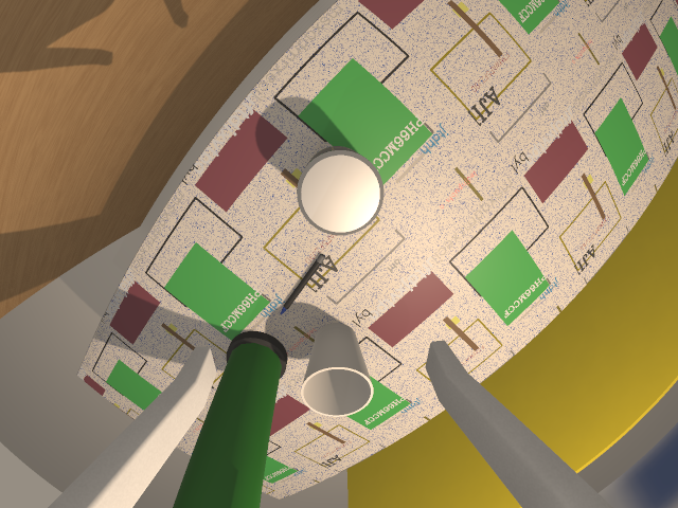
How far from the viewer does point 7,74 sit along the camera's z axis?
169 millimetres

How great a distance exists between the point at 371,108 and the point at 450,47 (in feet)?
0.419

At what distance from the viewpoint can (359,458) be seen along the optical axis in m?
0.562

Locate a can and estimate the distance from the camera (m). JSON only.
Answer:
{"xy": [339, 191], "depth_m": 0.267}

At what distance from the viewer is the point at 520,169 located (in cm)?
37.0

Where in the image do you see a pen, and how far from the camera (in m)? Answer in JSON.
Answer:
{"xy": [303, 283], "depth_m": 0.408}

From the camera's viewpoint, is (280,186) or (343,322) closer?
(280,186)

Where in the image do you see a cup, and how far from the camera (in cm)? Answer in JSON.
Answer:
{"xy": [336, 384], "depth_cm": 40.8}

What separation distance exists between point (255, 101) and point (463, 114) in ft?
0.799

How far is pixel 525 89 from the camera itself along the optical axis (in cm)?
33.3

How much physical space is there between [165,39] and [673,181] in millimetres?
1230

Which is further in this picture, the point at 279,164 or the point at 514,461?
the point at 279,164

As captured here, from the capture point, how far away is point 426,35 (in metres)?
0.311

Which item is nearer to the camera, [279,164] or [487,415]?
[487,415]

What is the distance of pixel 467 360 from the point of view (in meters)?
0.475

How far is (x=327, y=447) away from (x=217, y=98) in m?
0.919

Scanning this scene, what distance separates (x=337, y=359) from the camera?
0.350 meters

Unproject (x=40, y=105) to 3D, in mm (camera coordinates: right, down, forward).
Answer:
(-363, -187, 250)

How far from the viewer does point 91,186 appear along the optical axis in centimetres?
52.1

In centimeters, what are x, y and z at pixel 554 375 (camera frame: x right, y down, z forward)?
(50.4, 27.7, 60.7)
